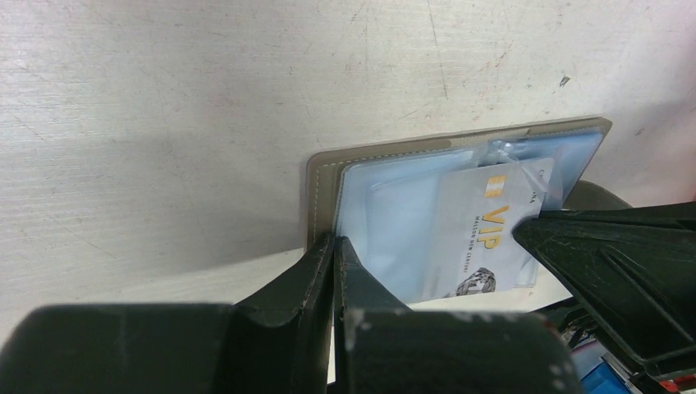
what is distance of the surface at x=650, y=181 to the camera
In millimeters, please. The surface at x=650, y=181 sits about 256 millimeters away.
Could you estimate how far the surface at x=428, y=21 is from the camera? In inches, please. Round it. Depth: 4 inches.
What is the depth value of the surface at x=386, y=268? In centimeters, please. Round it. 17 centimeters, roughly.
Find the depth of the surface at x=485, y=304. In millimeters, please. 274 millimeters.
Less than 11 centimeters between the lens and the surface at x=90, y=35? yes
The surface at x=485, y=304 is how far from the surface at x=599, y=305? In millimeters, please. That's roughly 111 millimeters.
